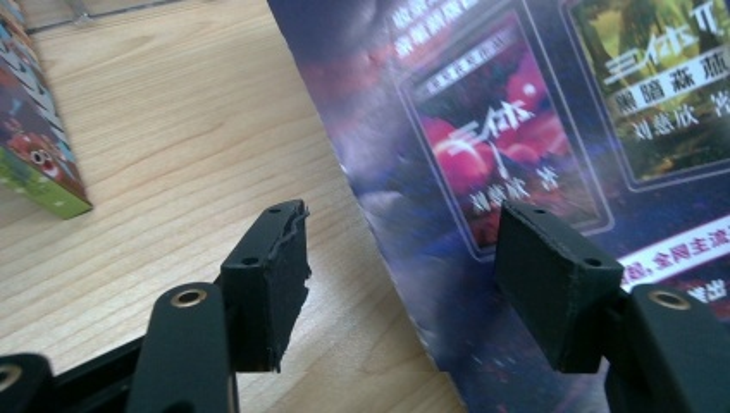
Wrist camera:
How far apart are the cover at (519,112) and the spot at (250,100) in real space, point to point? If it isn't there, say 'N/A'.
roughly 0.135 m
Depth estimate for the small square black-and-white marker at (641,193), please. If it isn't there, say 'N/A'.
N/A
